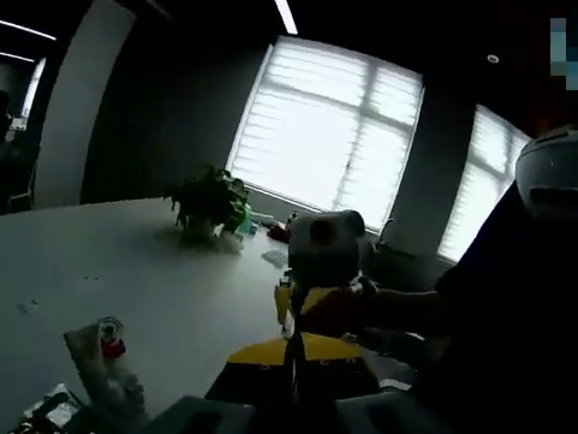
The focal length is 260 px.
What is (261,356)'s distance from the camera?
9.6 cm

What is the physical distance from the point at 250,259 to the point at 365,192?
1.68 m

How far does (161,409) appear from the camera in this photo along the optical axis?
0.990 ft

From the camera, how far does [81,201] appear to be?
8.151ft

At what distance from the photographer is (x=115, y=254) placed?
720 millimetres

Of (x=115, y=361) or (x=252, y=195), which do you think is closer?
(x=115, y=361)

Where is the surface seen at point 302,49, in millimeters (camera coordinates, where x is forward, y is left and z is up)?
(2413, -152, 1882)

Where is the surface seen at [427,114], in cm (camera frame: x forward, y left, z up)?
(221.6, -144.6, 106.9)

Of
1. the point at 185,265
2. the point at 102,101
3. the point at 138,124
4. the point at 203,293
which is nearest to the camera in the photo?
the point at 203,293

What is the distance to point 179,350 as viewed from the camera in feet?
1.53

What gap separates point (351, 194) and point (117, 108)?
296.1 cm

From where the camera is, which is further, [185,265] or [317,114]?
[317,114]

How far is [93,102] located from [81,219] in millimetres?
2204

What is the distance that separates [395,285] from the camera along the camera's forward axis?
8.010 ft

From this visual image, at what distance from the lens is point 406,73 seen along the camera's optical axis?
2231mm

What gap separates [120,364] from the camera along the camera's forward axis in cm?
26.2

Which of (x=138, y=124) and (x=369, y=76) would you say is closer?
(x=369, y=76)

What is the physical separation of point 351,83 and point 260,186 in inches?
58.72

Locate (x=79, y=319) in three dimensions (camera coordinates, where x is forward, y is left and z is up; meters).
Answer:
(0.390, 0.471, -0.230)

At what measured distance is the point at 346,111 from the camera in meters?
2.42

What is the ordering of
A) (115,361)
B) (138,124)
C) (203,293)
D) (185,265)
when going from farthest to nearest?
(138,124) > (185,265) > (203,293) > (115,361)

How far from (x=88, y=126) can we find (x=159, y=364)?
2959 mm

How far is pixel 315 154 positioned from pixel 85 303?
2374mm
